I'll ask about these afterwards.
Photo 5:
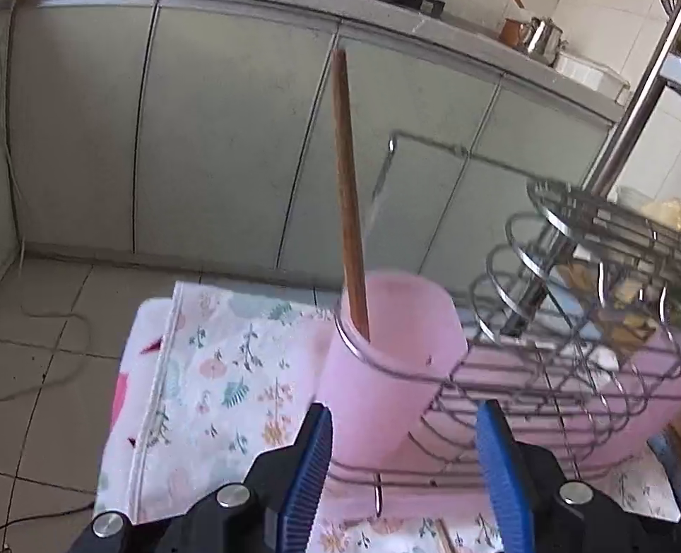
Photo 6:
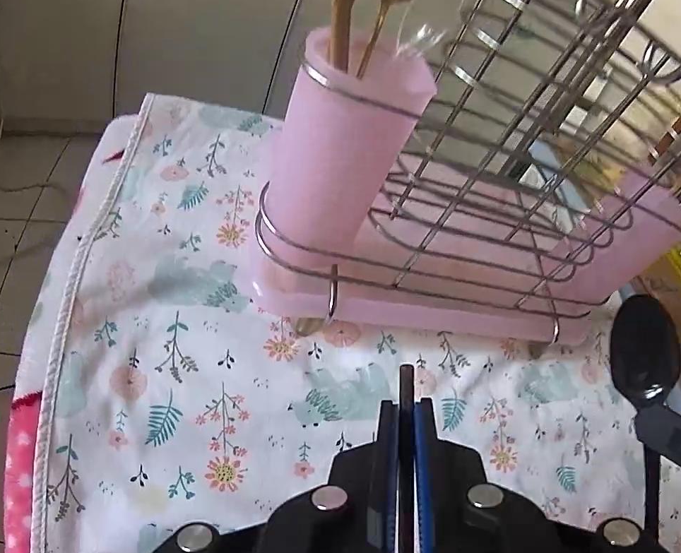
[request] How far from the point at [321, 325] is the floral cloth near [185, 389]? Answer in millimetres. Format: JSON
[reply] {"estimate_mm": 101}
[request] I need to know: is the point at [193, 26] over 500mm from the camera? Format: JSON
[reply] {"estimate": true}
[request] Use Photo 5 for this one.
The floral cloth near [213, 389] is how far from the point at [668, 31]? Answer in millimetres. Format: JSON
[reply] {"estimate_mm": 711}
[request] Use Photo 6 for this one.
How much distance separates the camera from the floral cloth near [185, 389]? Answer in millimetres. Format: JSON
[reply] {"estimate_mm": 227}
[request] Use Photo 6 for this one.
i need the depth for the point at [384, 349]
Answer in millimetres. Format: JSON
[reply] {"estimate_mm": 284}
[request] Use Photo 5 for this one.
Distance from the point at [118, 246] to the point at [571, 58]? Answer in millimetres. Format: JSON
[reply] {"estimate_mm": 1362}
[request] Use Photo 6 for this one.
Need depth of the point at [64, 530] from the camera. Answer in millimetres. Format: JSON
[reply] {"estimate_mm": 156}
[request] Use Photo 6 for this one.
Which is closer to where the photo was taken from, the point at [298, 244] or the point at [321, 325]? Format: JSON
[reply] {"estimate": "point at [298, 244]"}
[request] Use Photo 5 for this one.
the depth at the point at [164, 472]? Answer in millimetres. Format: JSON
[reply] {"estimate_mm": 248}
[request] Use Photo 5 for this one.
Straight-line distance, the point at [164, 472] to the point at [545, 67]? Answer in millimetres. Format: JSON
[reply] {"estimate_mm": 1067}
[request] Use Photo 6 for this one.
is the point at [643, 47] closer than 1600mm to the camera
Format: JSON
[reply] {"estimate": true}
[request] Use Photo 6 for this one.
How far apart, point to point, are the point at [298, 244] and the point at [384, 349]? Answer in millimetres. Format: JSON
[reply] {"estimate_mm": 95}
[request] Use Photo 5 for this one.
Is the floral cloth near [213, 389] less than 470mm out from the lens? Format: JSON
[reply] {"estimate": true}
